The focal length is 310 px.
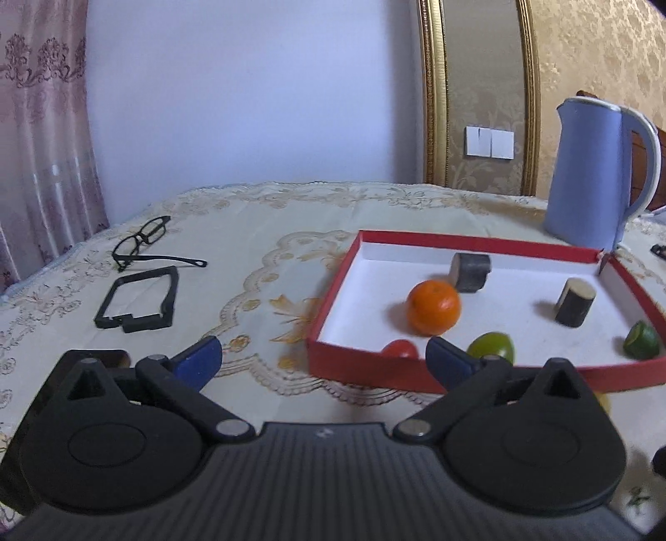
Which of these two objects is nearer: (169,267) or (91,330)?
(91,330)

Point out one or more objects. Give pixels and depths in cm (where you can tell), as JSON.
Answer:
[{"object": "green fruit", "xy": [491, 346], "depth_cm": 16.9}, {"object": "red box", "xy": [366, 371], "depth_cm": 18.2}, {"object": "cut lime", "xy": [641, 340]}, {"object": "small red tomato", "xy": [401, 348], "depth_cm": 18.8}]

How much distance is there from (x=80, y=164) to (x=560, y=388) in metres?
1.399

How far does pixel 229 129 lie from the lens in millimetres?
913

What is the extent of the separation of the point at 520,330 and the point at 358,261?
0.181m

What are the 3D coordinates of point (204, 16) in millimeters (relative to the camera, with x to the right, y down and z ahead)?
(-402, -825, 731)

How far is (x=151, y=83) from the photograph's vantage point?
82.9cm

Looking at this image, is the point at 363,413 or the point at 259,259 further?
the point at 259,259

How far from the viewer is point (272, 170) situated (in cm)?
97.1

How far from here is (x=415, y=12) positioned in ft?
2.191

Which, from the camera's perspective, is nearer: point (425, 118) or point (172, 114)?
point (425, 118)

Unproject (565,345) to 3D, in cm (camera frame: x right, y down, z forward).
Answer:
(20.0, 6.8, 19.5)

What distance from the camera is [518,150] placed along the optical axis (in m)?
0.806

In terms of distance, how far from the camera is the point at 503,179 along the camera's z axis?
0.853m

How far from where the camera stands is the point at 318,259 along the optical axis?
0.356 m

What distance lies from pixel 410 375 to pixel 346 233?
275 millimetres

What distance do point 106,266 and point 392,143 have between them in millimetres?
857

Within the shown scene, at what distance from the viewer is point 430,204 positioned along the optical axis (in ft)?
1.753
